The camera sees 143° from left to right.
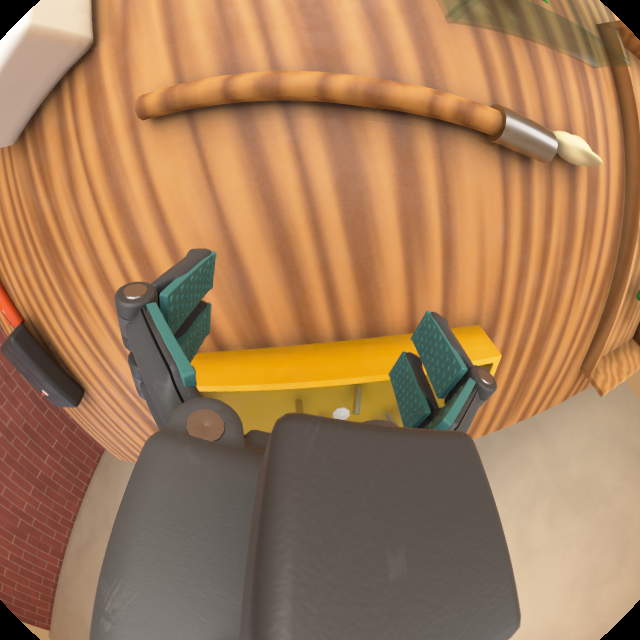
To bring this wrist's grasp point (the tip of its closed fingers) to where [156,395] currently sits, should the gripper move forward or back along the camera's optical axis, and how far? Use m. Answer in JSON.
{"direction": "back", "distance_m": 0.083}

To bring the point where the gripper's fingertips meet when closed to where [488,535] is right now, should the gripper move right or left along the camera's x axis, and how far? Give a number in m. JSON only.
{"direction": "right", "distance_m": 0.024}

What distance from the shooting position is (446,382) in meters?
0.10

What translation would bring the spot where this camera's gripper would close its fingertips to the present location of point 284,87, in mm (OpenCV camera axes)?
(-24, -175, -1)

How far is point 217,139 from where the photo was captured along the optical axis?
17.5 centimetres

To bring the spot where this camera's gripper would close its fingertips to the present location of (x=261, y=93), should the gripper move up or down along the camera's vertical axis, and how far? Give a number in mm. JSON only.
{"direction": "up", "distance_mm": 175}

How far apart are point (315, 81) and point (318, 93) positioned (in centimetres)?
1.1

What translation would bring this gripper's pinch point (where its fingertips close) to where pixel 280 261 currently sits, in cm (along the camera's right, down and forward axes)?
(-3.5, -5.8, 10.7)

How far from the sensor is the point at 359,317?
27.9 cm

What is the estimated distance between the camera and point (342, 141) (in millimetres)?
180

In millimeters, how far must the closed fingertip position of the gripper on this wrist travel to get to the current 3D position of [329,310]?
139

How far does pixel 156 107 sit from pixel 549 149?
0.36 metres

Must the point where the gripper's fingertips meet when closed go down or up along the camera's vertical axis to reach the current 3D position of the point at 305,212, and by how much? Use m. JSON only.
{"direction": "up", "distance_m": 0.098}

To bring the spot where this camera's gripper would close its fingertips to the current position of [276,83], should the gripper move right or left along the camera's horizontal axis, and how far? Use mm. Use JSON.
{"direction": "left", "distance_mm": 29}

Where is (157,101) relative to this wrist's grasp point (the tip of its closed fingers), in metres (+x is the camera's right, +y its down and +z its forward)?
(-0.134, -0.185, -0.008)

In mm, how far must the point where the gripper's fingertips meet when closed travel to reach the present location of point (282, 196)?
136

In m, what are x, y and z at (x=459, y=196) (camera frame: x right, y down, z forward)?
(0.134, -0.119, 0.201)

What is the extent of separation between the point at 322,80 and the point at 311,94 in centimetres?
1.5

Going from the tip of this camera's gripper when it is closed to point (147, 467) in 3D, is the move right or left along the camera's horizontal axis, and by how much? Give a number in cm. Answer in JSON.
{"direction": "left", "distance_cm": 2.7}

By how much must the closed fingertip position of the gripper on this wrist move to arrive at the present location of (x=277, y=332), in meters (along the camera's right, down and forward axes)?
(-0.046, 0.014, 0.155)
